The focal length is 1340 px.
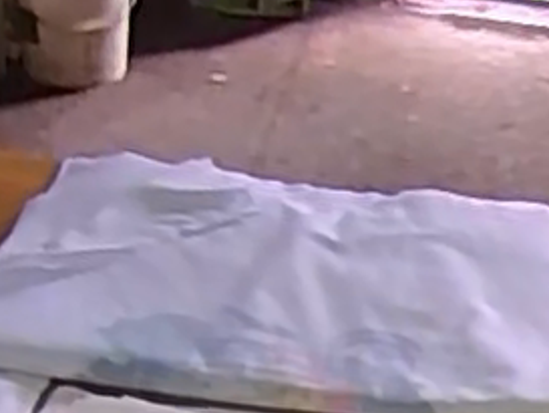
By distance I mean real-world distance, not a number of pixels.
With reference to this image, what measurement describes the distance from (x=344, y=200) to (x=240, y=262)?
0.585 ft

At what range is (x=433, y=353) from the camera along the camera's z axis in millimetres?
1077

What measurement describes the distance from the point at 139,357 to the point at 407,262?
25.5cm

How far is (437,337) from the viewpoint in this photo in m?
1.092

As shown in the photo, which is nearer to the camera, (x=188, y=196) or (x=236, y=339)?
(x=236, y=339)

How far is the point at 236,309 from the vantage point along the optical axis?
114.2 centimetres

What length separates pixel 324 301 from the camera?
3.753 ft

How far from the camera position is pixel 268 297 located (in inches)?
45.57

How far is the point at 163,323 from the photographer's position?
3.611 ft

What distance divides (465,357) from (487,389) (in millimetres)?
58

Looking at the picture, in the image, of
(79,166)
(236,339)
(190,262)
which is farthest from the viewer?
(79,166)

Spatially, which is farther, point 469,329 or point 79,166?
point 79,166

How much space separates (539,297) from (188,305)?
30.2 centimetres

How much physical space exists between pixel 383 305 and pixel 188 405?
199 mm

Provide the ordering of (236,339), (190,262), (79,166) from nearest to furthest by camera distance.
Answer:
1. (236,339)
2. (190,262)
3. (79,166)

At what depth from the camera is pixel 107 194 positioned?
129.1 centimetres

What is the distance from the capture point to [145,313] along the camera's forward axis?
3.637 ft

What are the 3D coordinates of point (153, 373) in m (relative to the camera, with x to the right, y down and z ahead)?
(-0.093, 0.130, 1.051)

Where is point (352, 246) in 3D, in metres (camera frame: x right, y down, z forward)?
(0.070, 0.036, 1.198)

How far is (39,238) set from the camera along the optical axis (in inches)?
47.72

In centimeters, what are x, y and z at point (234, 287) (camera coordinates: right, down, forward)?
(-3.5, 7.1, 117.9)

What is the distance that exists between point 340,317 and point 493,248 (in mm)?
176
